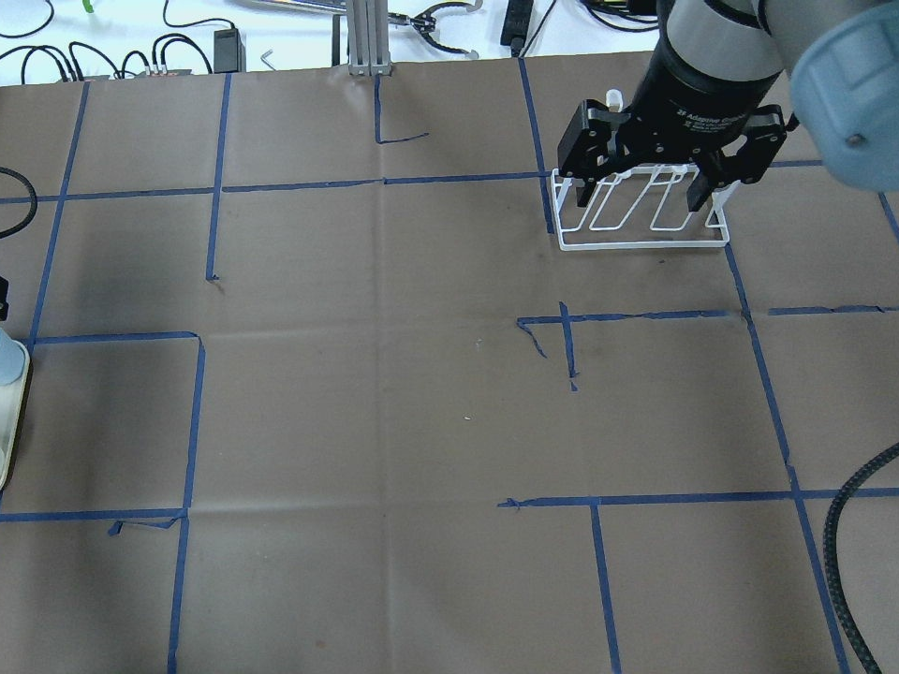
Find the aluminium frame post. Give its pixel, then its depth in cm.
(368, 52), 102.9 cm
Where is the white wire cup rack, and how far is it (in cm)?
(641, 208), 93.5 cm
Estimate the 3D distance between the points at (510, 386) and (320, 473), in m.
0.265
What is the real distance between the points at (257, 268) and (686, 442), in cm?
61.0
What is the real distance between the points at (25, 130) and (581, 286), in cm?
90.8
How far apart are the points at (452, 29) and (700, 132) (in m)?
0.904
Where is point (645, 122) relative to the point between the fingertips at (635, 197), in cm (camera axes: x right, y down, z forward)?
-3.9, -2.8, -11.3
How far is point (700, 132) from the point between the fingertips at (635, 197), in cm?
13.5
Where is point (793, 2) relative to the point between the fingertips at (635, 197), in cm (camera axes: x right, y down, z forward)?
-4.7, -2.4, -28.0
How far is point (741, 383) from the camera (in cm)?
83.0
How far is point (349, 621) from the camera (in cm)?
73.6
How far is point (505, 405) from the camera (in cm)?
83.0
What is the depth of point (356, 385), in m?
0.856
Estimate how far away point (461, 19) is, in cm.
122.1
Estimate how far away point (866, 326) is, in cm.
84.9
